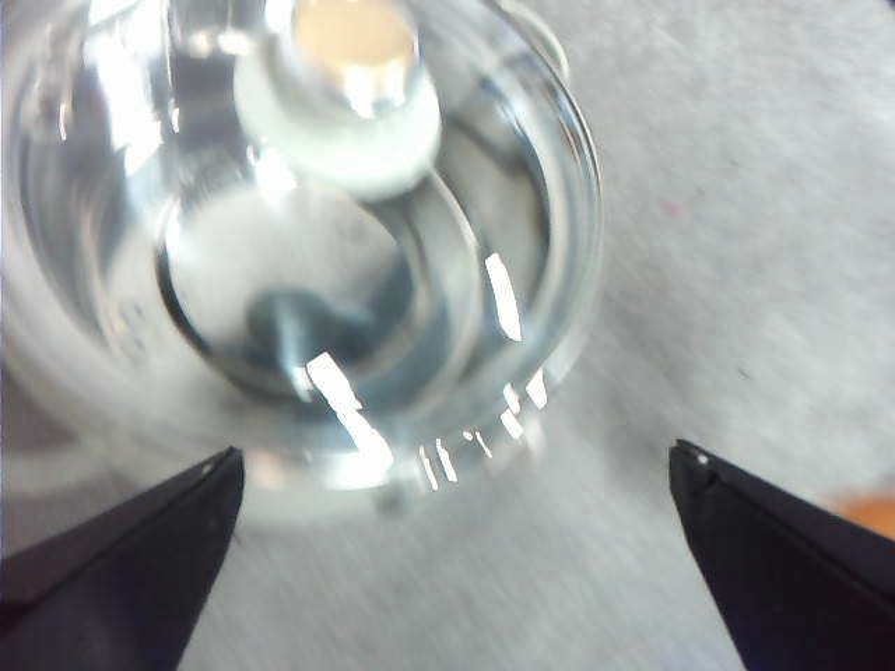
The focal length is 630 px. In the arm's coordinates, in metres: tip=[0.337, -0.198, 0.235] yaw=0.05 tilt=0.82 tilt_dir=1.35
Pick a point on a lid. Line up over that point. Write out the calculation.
Lid: at (532, 210)
Spot straight below the gripper: (342, 561)
Error right in the image ≈ 0.070 m
Error up in the image ≈ 0.156 m
Image right, in the arm's axes = (cos(yaw), sin(yaw)) = (cos(0.05), sin(0.05)) = (0.999, 0.050)
Image up, in the arm's axes = (-sin(yaw), cos(yaw)) = (-0.050, 0.999)
Move = error right · image right + error up · image up = 0.070 · (0.999, 0.050) + 0.156 · (-0.050, 0.999) = (0.062, 0.159) m
Target = tip + move = (0.337, -0.198) + (0.062, 0.159) = (0.399, -0.039) m
Distance to move = √(0.062² + 0.159²) = 0.171 m
Lined up to begin with (within 0.02 m)? 0.171 ≥ 0.02, so no
